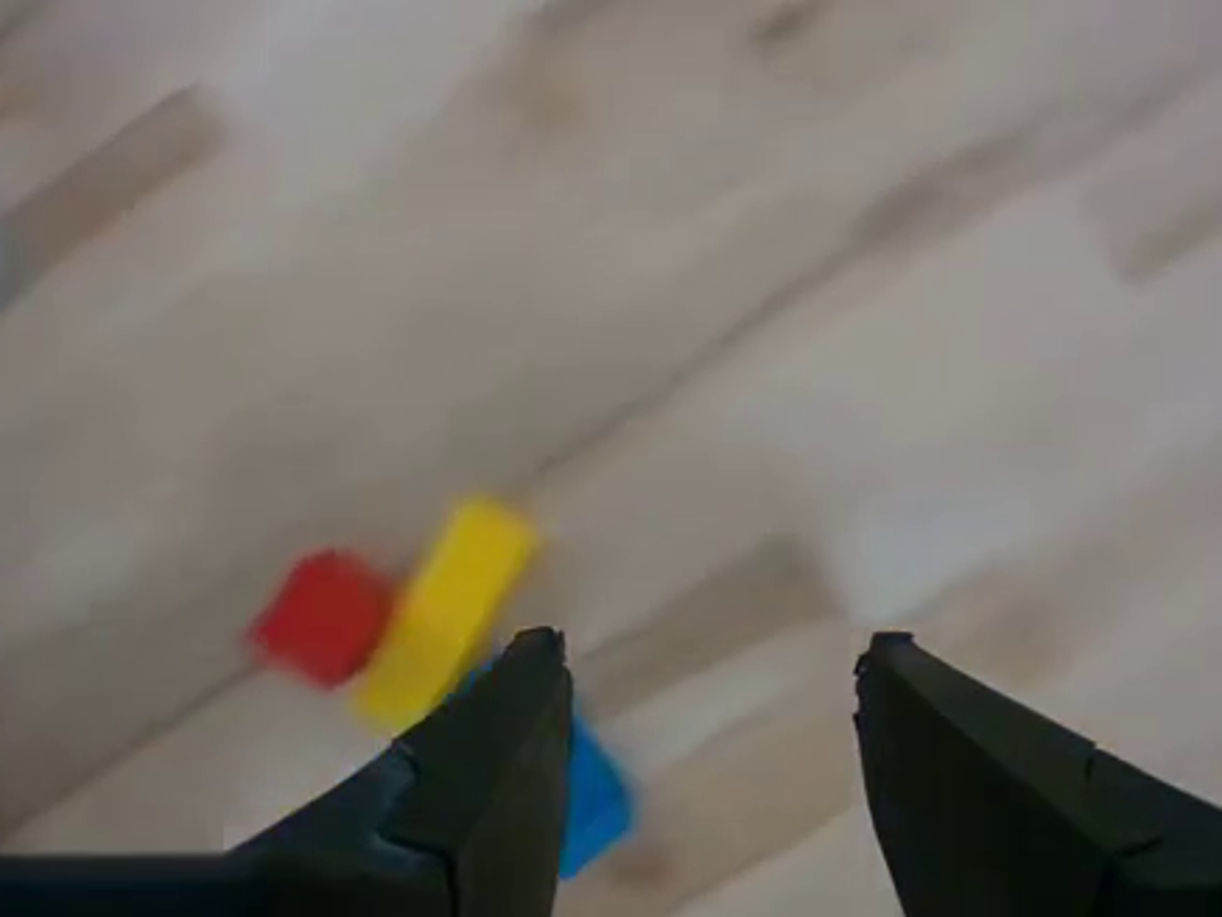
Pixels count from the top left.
Q: Would pushing the red cube @ x=322, y=619 to the right, as seen from the camera, move it toward the blue block @ x=591, y=798? Answer in JSON.
A: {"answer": "yes"}
Q: To crop this photo so the blue block @ x=591, y=798 stays in but the red cube @ x=322, y=619 is cut off, which side should I trim from, left or right? Answer in JSON.
A: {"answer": "left"}
Q: If objects in the photo were listed from top to bottom, which of the blue block @ x=591, y=798 or the yellow bar would come earlier? Answer in JSON.
A: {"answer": "the yellow bar"}
